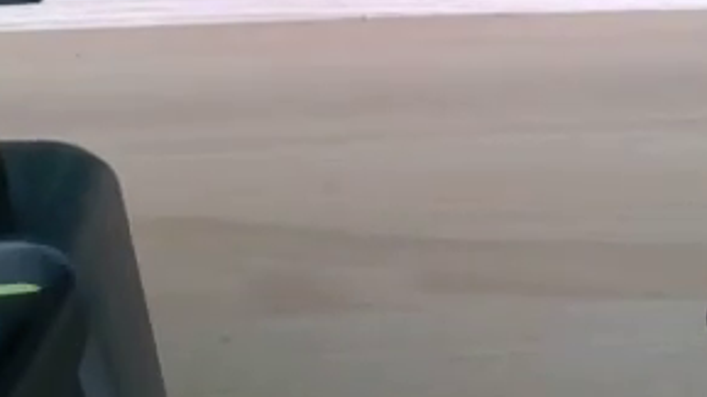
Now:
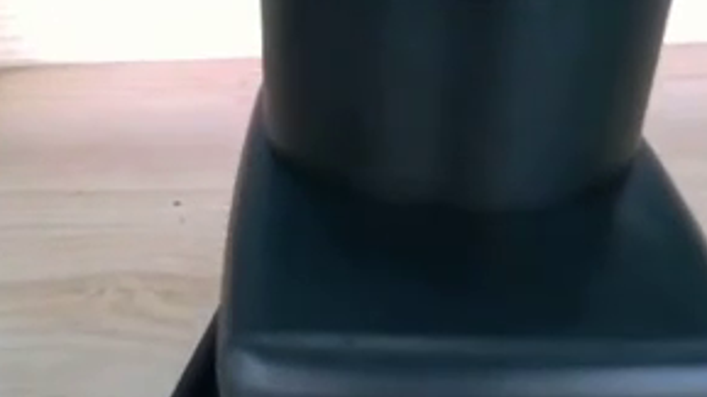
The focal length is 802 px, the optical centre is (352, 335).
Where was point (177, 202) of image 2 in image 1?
hidden
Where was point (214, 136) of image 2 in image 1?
[41, 104]
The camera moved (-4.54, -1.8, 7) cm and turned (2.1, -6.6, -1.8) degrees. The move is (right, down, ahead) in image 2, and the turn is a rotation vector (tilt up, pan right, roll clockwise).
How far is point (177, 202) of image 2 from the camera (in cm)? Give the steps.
Same point in image 1: hidden, so can't triangulate
Depth ≈ 30.6 cm
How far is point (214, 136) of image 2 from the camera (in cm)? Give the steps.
Same point in image 1: (41, 104)
Lens distortion: small
With the camera's turn undone = (41, 104) rotated by (-2.1, 6.6, 1.8) degrees = (152, 135)
Shift in x = 152 - 214 = -62 px
Pixels from centre = 152 - 352 = -200 px
Depth = (focal length × move right - pixels from centre × move ahead) / shift = (802 × (-4.54) - (-200) × 7) / (-62) = (-3641.08 - (-1400)) / (-62) = -2241.08 / (-62) = 36.1 cm
